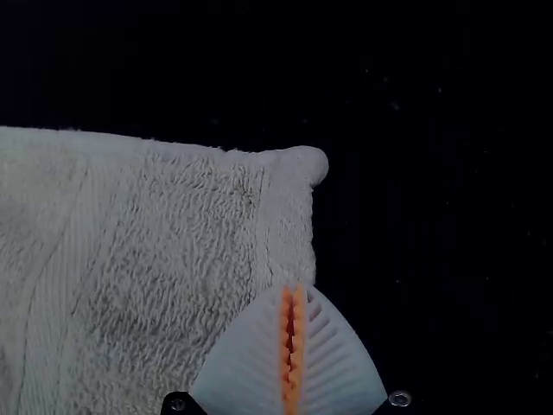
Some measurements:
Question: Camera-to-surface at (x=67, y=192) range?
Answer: The surface at (x=67, y=192) sits about 14.5cm away.

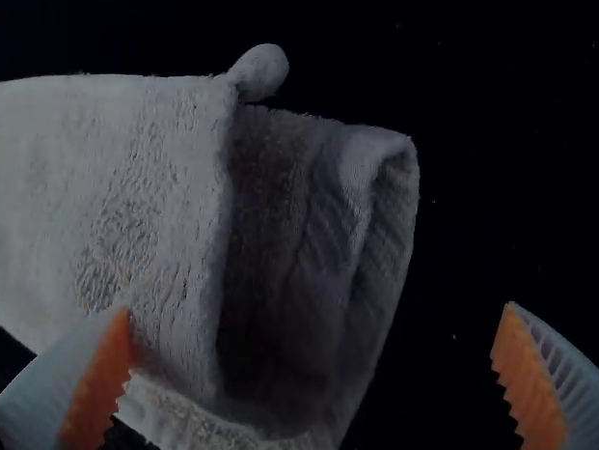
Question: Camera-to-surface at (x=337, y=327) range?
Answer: The surface at (x=337, y=327) sits about 12.3cm away.

